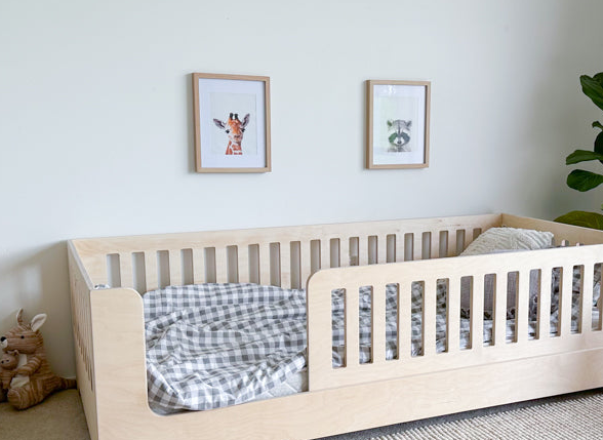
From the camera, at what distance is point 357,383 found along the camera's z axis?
2.23m

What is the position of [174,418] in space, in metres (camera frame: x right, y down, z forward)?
(-0.35, 0.55, 2.01)

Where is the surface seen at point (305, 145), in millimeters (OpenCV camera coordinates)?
(18, -310, 3062)

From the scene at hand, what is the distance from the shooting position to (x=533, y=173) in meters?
3.53

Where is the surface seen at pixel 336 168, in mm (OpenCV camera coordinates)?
(155, -218, 3133)

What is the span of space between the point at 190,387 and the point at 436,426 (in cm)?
86

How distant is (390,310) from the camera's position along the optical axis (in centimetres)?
285

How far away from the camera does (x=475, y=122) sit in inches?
133

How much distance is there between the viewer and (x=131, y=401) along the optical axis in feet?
6.43

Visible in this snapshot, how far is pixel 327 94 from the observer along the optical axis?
10.1 ft

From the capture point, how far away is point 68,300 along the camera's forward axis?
2.81m

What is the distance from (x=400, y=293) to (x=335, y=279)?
24 centimetres

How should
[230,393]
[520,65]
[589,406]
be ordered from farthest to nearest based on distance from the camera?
[520,65] → [589,406] → [230,393]

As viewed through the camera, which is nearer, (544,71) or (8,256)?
(8,256)

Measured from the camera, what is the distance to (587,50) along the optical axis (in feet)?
11.8

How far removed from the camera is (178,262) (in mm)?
2866

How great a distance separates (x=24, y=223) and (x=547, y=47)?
8.13ft

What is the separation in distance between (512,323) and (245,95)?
136 centimetres

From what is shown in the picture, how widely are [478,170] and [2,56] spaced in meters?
2.06

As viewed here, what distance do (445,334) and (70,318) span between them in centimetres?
143

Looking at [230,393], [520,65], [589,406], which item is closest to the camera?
[230,393]

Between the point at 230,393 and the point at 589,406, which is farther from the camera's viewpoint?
the point at 589,406

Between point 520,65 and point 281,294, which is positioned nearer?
point 281,294
